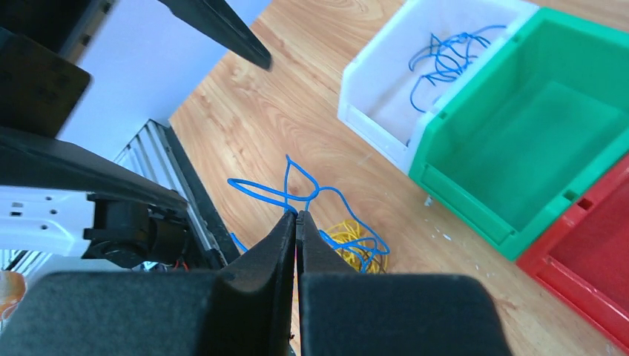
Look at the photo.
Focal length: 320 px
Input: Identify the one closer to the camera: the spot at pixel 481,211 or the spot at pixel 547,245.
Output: the spot at pixel 547,245
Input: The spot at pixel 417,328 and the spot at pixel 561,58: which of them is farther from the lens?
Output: the spot at pixel 561,58
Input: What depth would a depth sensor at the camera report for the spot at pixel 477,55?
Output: 36.3 centimeters
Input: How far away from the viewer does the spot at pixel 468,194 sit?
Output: 28.4 centimeters
